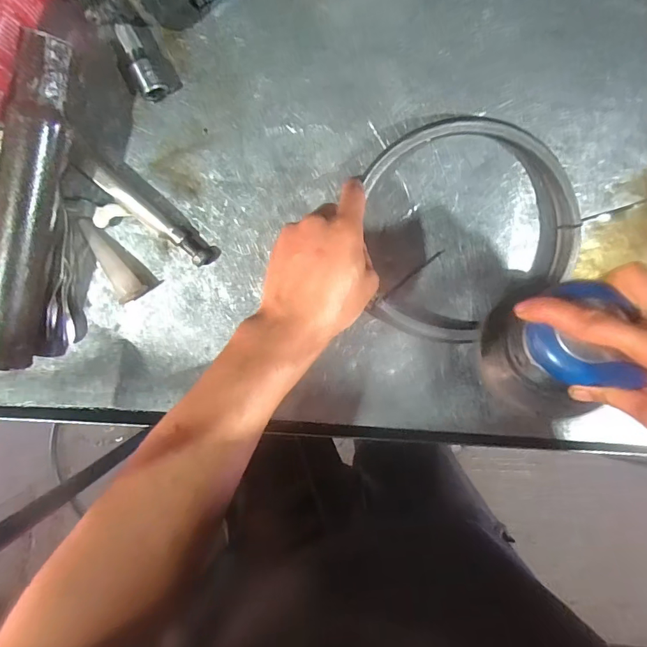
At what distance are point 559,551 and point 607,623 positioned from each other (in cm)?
28.2

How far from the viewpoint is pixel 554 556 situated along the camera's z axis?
149.6cm

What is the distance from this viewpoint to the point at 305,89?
407mm

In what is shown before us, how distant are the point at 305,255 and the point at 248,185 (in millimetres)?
143

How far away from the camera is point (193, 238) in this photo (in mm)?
422

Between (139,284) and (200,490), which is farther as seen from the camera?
(139,284)

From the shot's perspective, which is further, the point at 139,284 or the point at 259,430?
the point at 139,284

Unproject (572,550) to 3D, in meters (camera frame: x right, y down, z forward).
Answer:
(0.834, 0.760, 1.494)

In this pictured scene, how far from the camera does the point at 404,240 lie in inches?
16.49

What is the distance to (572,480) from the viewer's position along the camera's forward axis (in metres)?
1.50

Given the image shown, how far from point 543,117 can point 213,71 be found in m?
0.30

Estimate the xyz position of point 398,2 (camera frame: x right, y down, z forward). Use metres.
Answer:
(0.066, -0.281, 0.390)

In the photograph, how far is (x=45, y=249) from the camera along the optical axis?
15.81 inches

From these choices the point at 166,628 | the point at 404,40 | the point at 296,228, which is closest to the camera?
the point at 166,628

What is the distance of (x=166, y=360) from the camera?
433 mm

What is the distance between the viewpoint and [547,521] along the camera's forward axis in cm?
150.1

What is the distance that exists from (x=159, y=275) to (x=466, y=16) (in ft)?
1.18

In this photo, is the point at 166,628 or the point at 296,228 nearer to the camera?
the point at 166,628

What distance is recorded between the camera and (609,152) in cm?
40.5

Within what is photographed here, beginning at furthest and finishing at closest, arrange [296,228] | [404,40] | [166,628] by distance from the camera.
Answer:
1. [404,40]
2. [296,228]
3. [166,628]

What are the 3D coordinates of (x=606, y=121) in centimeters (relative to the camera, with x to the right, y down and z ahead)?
(25.4, -18.1, 40.0)

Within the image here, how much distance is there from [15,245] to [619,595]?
1.92 m

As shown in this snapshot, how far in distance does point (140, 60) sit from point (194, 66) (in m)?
0.05
